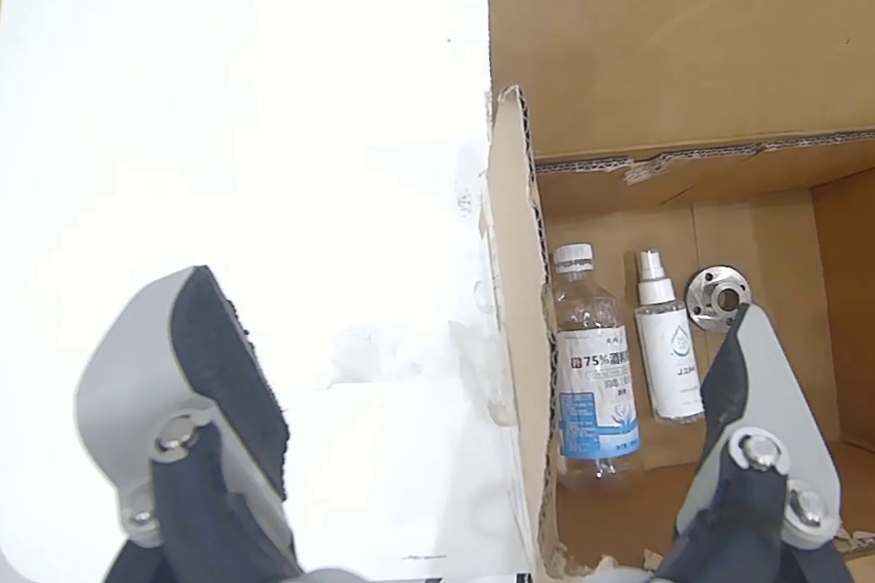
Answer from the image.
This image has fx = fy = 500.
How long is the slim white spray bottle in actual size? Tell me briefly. Roughly 14.0 cm.
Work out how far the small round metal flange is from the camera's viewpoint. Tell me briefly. Looks like 41.1 cm.
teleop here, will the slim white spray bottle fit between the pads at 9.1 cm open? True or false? True.
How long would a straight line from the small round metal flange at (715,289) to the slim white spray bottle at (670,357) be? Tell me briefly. Somewhere around 7.0 cm.
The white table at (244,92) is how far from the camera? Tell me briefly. Estimated at 41.5 cm.
